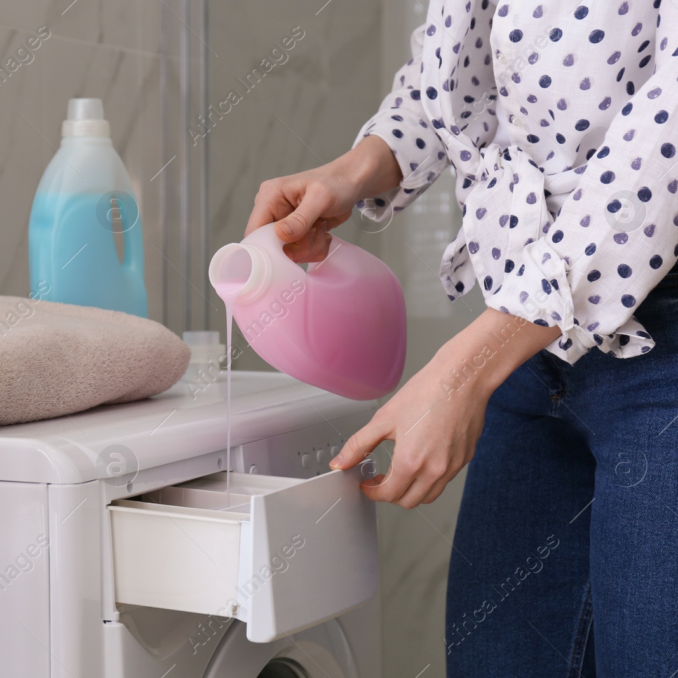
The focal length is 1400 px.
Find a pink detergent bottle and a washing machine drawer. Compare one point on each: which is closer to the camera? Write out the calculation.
Pink detergent bottle: pixel (317, 313), depth ≈ 128.8 cm
Washing machine drawer: pixel (250, 550), depth ≈ 114.5 cm
Compare the depths: 114.5 < 128.8
Closer: washing machine drawer
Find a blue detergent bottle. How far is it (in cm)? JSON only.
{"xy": [86, 220], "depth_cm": 155.6}
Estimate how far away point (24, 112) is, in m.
1.702
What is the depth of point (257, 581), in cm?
114.4
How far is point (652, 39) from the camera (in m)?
1.136
